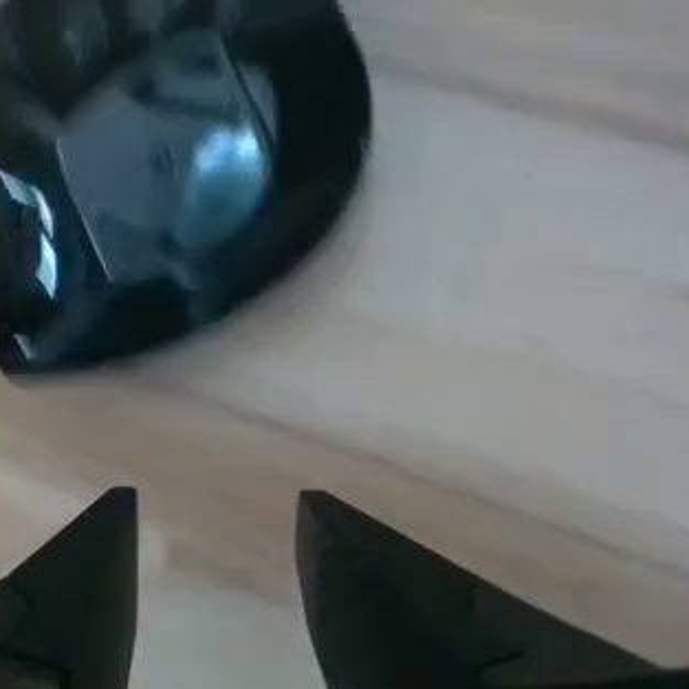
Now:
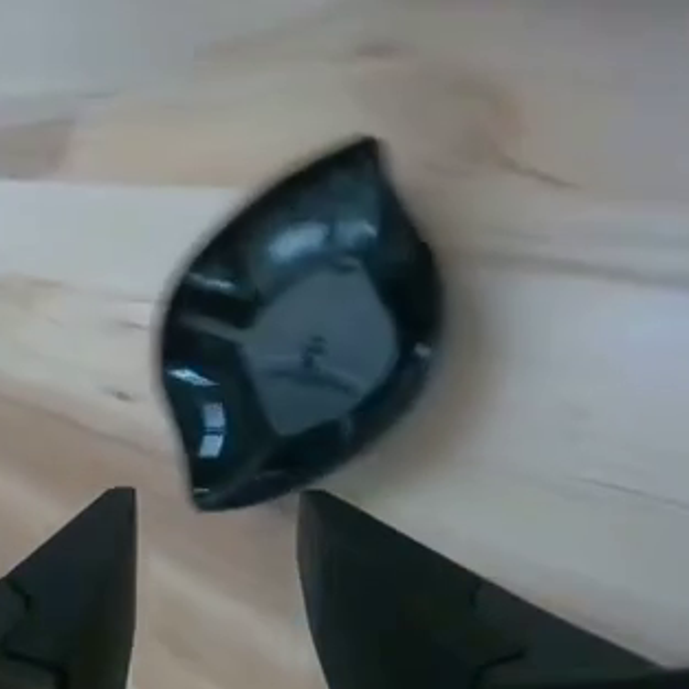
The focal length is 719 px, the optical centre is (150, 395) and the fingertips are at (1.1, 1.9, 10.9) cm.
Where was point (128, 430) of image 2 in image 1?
out of view
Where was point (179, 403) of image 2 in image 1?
out of view
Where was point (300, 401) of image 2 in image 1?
[141, 234]
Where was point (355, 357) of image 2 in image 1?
[221, 178]
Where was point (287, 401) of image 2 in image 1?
[123, 233]
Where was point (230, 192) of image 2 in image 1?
out of view
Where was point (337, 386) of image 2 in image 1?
[195, 216]
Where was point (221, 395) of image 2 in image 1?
[34, 218]
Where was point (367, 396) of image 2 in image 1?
[233, 233]
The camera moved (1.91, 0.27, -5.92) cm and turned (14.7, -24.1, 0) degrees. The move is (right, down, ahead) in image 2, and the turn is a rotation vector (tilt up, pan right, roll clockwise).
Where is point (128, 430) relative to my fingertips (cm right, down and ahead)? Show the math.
In image 1: out of view, so can't triangulate
Depth ≈ 27.7 cm
Right of the camera = (x - centre x) · depth / focal length = (128 - 150) · 27.7 / 719 = -0.8 cm
Down from the camera = (y - centre y) · depth / focal length = (430 - 395) · 27.7 / 719 = 1.3 cm
From the fingertips = (right, down, depth) - fingertips = (-0.8, 1.3, 27.7) - (1.1, 1.9, 10.9) = (-1.9, -0.6, 16.8) cm
Would the fingertips close on that exact spot? no
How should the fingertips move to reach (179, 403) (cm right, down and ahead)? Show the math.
In image 1: out of view, so can't triangulate
Depth ≈ 21.9 cm
Right of the camera = (x - centre x) · depth / focal length = (179 - 150) · 21.9 / 719 = 0.9 cm
Down from the camera = (y - centre y) · depth / focal length = (403 - 395) · 21.9 / 719 = 0.2 cm
From the fingertips = (right, down, depth) - fingertips = (0.9, 0.2, 21.9) - (1.1, 1.9, 10.9) = (-0.2, -1.7, 11.0) cm
Would the fingertips close on that exact spot? no
